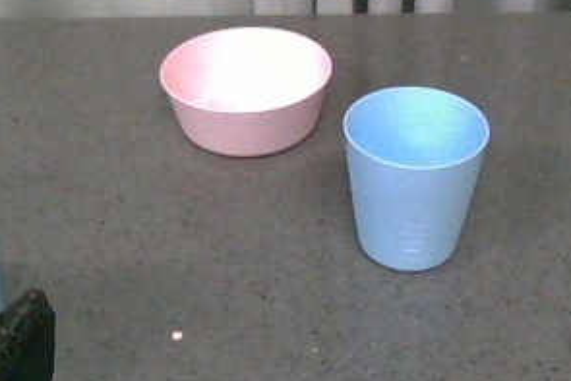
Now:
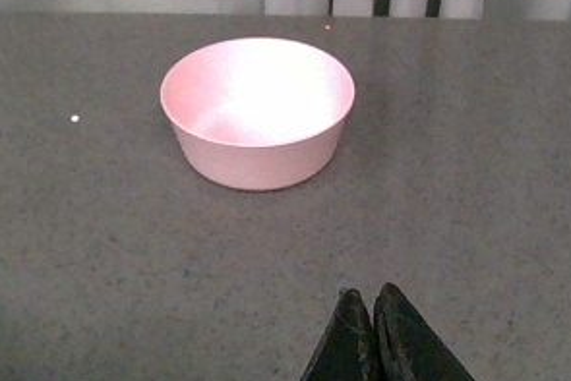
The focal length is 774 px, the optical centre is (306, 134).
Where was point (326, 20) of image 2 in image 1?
[310, 17]
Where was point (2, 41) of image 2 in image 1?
[16, 43]
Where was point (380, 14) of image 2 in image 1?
[359, 11]
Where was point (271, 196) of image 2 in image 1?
[260, 161]
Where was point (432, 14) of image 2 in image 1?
[407, 10]
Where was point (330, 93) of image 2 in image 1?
[310, 66]
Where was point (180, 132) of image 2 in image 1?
[179, 106]
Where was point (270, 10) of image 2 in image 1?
[259, 11]
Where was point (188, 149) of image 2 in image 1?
[186, 122]
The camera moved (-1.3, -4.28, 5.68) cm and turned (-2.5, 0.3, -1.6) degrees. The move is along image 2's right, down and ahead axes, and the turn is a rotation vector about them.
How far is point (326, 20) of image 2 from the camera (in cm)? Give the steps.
In image 1: (310, 17)
Lens distortion: small
Corrected for the turn = (310, 17) rotated by (2.5, -0.3, 1.6) degrees = (310, -18)
Disparity in y = -18 - 20 = -38 px
Pixels from centre = -18 - 134 = -152 px
Depth = (focal length × move down - pixels from centre × move ahead) / disparity = (774 × (-4.28) - (-152) × 5.68) / (-38) = (-3312.72 - (-863.36)) / (-38) = -2449.36 / (-38) = 64.5 cm
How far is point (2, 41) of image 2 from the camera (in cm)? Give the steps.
In image 1: (16, 43)
Lens distortion: small
Corrected for the turn = (16, 43) rotated by (2.5, -0.3, 1.6) degrees = (13, 0)
Disparity in y = 0 - 41 = -41 px
Pixels from centre = 0 - 134 = -134 px
Depth = (focal length × move down - pixels from centre × move ahead) / disparity = (774 × (-4.28) - (-134) × 5.68) / (-41) = (-3312.72 - (-761.12)) / (-41) = -2551.6 / (-41) = 62.2 cm
